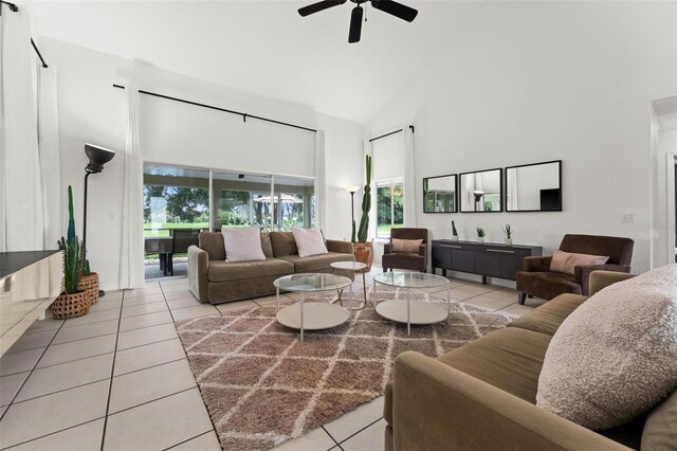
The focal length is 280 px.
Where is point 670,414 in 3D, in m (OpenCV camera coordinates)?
(0.63, 0.36, 0.53)

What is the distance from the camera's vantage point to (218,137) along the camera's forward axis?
487 centimetres

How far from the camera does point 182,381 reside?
1.79 metres

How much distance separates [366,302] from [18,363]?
114 inches

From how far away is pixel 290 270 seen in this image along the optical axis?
3.79m

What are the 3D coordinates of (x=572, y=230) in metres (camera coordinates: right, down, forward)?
(3.00, 0.06, 3.61)

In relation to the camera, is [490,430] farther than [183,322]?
No

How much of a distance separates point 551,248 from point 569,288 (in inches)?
48.7

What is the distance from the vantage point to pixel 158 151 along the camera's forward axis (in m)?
4.36

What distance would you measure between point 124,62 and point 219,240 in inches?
116

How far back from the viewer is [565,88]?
11.9 ft

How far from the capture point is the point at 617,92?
3252 mm

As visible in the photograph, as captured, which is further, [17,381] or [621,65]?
[621,65]

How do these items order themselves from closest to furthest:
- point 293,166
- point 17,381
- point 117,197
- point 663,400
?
point 663,400 → point 17,381 → point 117,197 → point 293,166

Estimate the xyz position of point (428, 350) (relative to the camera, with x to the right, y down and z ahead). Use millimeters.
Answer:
(682, 946, 2123)

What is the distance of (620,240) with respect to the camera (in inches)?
116

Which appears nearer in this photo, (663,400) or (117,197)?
(663,400)

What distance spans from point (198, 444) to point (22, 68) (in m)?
3.68

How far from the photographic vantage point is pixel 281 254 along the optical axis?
4363 mm

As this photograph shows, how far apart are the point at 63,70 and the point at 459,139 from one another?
5.82m

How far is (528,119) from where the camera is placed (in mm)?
3986

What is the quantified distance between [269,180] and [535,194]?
4.46 m

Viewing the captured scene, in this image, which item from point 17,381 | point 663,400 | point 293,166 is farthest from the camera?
point 293,166
